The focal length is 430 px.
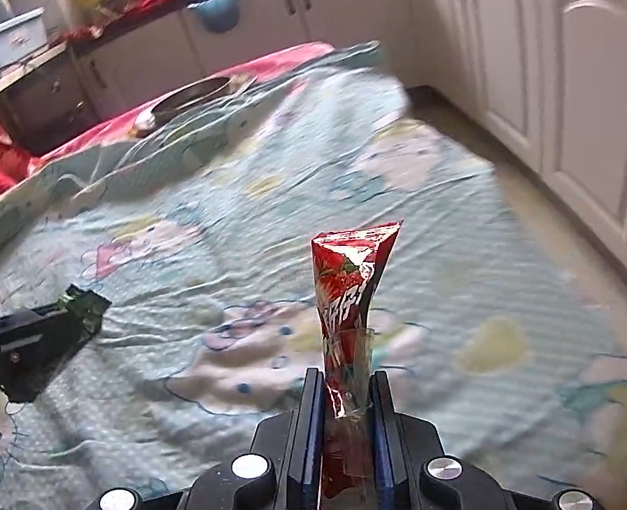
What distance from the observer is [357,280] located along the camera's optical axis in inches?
4.38

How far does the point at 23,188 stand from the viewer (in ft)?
1.508

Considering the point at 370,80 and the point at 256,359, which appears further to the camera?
the point at 370,80

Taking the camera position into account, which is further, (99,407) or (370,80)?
(370,80)

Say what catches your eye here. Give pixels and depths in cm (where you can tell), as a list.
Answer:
- green wrapper (84, 305)
- long red snack wrapper (349, 294): 11.0 cm

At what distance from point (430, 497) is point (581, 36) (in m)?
0.877

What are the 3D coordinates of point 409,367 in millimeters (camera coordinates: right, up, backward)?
(45, -53, -196)

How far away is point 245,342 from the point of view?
23.7cm

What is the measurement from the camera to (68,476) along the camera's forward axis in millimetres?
192

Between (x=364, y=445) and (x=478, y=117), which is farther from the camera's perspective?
(x=478, y=117)

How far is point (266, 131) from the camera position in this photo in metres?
0.437

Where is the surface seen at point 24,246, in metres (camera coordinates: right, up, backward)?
(-0.337, 0.014, -0.419)

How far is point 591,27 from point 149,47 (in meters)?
1.430

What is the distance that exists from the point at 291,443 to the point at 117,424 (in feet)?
0.580

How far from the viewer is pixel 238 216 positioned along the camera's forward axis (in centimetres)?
33.7

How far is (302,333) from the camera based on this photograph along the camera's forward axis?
0.763ft

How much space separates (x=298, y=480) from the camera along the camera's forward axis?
74mm

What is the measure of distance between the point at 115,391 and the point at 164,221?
0.568 feet
